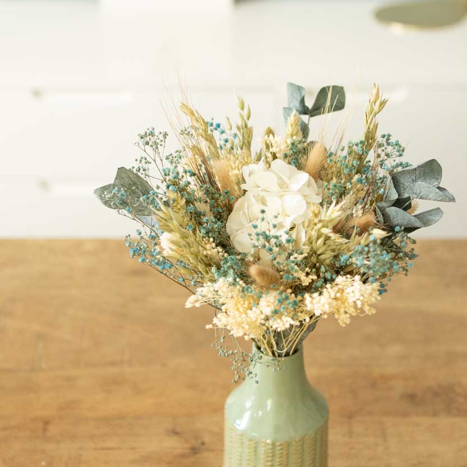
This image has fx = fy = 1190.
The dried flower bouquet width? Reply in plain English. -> From the image, the width of the dried flower bouquet is estimated at 273 mm.
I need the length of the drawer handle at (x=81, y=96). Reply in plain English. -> At its longest, the drawer handle at (x=81, y=96) measures roughly 184 mm.
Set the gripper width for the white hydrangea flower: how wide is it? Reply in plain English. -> The width of the white hydrangea flower is 79 mm.
